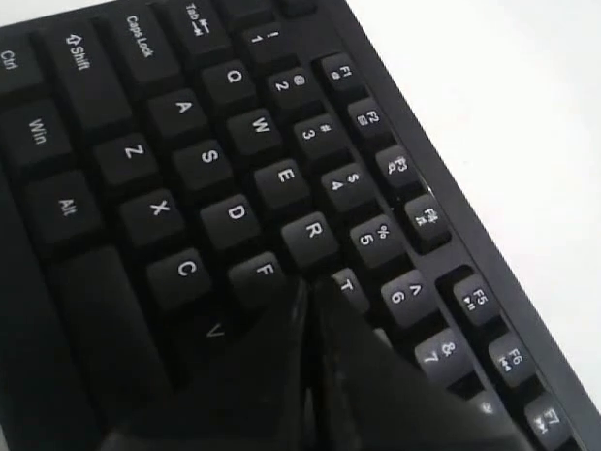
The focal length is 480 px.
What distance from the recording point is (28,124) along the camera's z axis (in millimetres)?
135

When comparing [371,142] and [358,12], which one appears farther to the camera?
[358,12]

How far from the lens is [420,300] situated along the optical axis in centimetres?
14.4

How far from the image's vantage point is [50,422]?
0.118 meters

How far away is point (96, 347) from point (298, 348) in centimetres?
6.5

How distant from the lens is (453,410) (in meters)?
0.061

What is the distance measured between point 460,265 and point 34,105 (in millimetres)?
137

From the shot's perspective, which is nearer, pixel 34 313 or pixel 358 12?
pixel 34 313

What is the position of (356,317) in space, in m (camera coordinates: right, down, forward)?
(0.011, 0.018, 0.095)

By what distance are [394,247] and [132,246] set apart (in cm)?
7.6

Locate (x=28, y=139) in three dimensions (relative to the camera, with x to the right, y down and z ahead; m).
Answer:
(-0.076, -0.024, 0.134)

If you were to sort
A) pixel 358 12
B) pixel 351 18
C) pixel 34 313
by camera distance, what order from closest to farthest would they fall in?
pixel 34 313 < pixel 351 18 < pixel 358 12

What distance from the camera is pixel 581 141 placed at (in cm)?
21.3

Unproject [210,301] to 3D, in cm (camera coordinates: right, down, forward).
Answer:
(-2.4, 2.1, 13.2)

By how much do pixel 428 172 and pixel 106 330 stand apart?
10.9 cm

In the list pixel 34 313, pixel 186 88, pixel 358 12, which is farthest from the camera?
pixel 358 12

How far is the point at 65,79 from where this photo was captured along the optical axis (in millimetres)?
141

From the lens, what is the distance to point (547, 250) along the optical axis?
7.49 inches

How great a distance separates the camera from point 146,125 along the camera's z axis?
14.3 cm

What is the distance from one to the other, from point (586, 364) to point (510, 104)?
11.0 cm

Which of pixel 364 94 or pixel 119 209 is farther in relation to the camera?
pixel 364 94

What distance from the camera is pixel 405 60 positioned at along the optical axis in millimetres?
203

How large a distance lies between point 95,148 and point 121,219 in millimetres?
23
